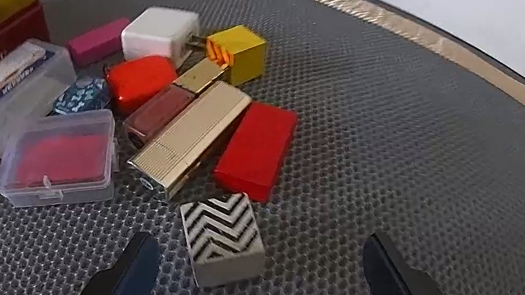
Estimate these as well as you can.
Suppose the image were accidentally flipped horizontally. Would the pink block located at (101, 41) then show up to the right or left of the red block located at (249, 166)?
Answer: right
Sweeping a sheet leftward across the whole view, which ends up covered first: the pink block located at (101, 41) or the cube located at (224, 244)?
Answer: the cube
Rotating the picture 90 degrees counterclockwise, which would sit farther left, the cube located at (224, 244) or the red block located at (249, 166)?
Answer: the red block
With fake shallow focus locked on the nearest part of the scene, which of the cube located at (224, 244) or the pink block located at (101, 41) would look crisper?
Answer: the cube
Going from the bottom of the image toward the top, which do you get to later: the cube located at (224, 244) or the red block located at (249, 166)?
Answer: the red block
